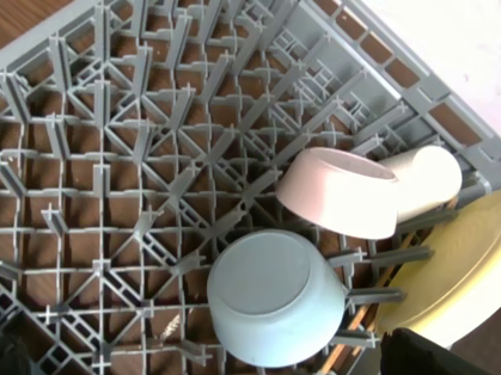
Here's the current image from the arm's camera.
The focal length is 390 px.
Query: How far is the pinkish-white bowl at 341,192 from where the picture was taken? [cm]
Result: 33.3 cm
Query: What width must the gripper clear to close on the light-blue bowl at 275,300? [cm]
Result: 11.1 cm
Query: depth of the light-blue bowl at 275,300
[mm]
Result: 298 mm
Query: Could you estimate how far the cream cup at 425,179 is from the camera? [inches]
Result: 14.5 in
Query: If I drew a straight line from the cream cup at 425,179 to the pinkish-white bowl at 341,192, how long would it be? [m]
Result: 0.102 m
